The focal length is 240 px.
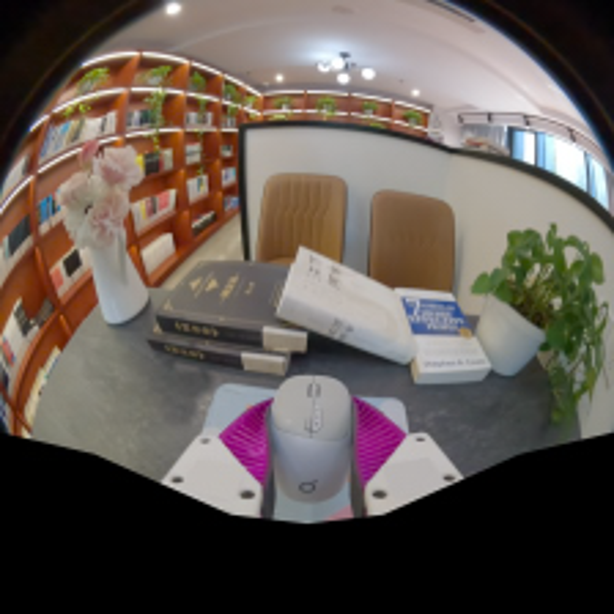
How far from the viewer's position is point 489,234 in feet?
2.364

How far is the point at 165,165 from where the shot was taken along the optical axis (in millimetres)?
1631

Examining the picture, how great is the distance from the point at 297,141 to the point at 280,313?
43.74 inches

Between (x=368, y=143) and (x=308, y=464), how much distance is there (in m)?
1.293

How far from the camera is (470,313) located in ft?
2.952

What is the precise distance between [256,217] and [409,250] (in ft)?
2.837

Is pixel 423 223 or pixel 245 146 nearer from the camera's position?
pixel 423 223

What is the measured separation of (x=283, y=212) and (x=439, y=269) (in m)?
0.774

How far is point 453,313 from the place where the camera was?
0.398 metres

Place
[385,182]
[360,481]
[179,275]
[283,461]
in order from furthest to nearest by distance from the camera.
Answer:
[179,275], [385,182], [283,461], [360,481]

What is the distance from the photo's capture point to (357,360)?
35.2 centimetres

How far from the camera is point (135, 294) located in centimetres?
39.9

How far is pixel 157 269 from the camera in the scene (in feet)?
6.132

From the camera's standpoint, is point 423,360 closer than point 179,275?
Yes

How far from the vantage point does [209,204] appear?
9.285 ft

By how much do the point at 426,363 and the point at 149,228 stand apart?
2.078 meters

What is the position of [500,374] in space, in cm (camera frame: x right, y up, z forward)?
(34.4, -12.2, 30.8)

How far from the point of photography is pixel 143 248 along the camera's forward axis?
68.94 inches

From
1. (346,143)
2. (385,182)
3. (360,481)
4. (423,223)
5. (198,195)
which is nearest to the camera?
(360,481)

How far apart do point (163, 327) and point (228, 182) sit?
11.585ft

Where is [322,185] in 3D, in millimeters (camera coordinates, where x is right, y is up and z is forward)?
(68, 573, 1033)

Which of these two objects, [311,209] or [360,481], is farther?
[311,209]

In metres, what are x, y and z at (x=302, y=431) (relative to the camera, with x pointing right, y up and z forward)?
(-0.002, -0.064, 0.110)
